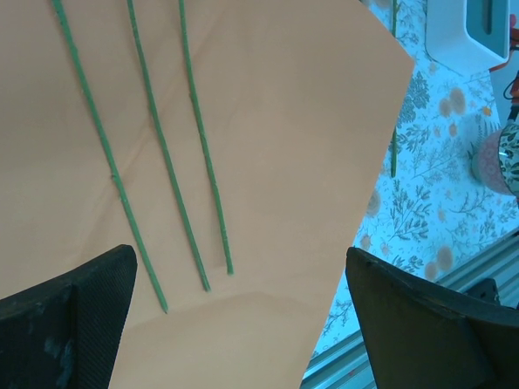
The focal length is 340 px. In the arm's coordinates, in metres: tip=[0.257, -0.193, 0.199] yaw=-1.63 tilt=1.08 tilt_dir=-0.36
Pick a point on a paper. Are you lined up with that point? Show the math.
Paper: pixel (303, 80)
Spot straight below the gripper: (145, 254)
Offset right in the image ~ 0.180 m
Offset up in the image ~ 0.209 m
Image right, in the arm's axes = (cos(yaw), sin(yaw)) = (cos(-1.63), sin(-1.63)) = (-0.059, -0.998)
Image up, in the arm's axes = (-sin(yaw), cos(yaw)) = (0.998, -0.059)
Move = offset right * image right + offset up * image up = 0.180 * (-0.059, -0.998) + 0.209 * (0.998, -0.059) = (0.198, -0.192) m
Goal = tip + move = (0.257, -0.193) + (0.198, -0.192) = (0.455, -0.385) m
Length of the move = sqrt(0.198**2 + (-0.192)**2) = 0.276 m
Lined up (within 0.02 m)? 0.276 >= 0.02, so no
